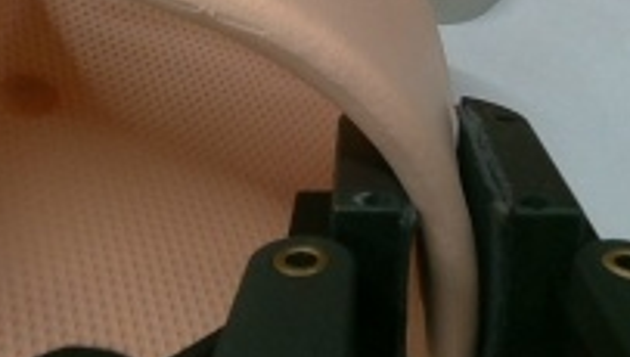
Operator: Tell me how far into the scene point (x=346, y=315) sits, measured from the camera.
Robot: 0.06 m
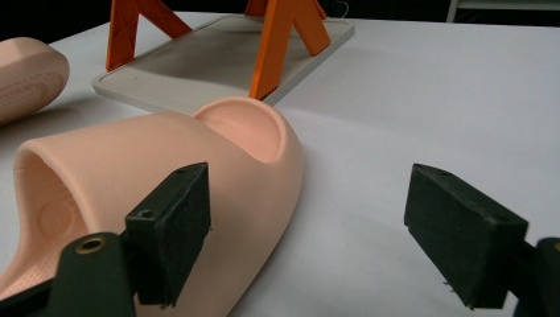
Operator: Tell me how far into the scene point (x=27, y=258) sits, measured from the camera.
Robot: 0.13 m
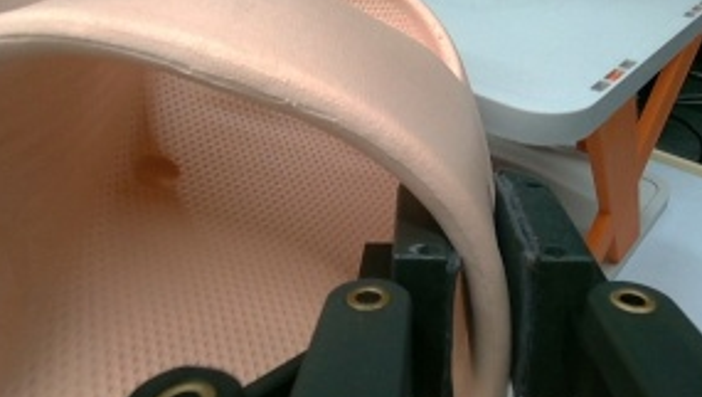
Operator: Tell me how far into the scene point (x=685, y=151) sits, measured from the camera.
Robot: 1.62 m
